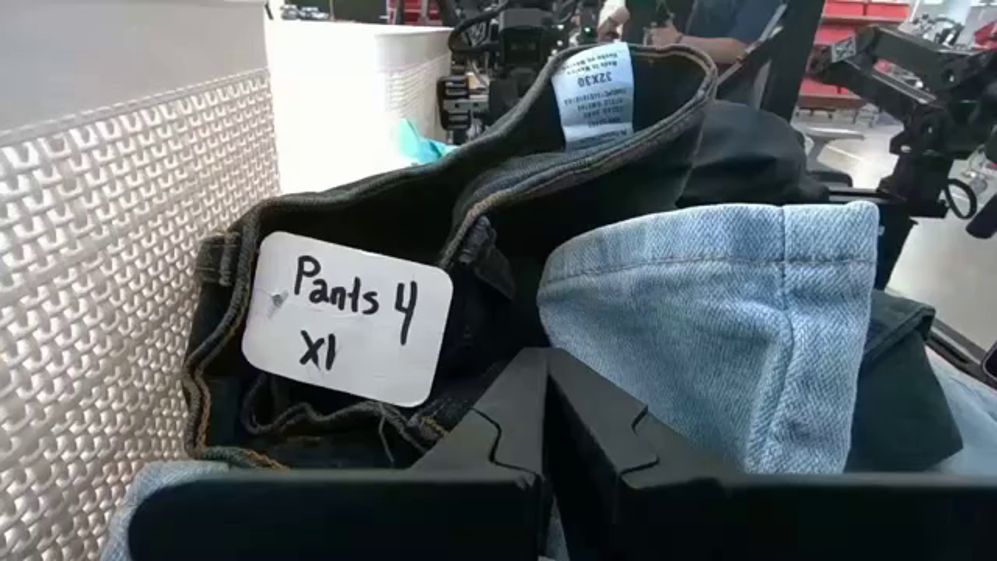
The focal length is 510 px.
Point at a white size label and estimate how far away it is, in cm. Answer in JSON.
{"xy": [594, 78], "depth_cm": 19.2}
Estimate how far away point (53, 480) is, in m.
0.104
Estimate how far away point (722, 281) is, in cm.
10.7
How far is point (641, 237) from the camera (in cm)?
12.2
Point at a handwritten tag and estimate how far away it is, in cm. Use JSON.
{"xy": [348, 304], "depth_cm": 12.8}
